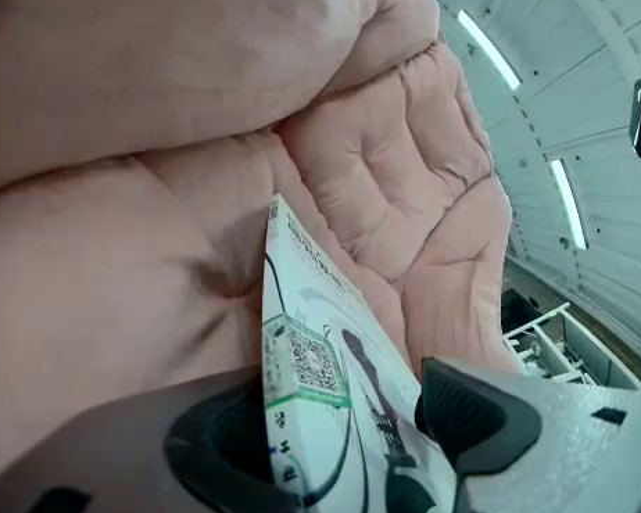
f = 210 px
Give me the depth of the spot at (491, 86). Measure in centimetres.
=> Roughly 215.4 cm from the viewpoint.
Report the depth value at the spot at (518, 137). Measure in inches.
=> The spot at (518, 137) sits about 88.3 in away.
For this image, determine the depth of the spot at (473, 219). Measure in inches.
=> Close to 16.3 in.
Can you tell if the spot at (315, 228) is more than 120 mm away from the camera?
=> yes
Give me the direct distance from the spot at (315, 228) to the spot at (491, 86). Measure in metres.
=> The distance is about 4.310 m.
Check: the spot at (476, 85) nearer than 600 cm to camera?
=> yes
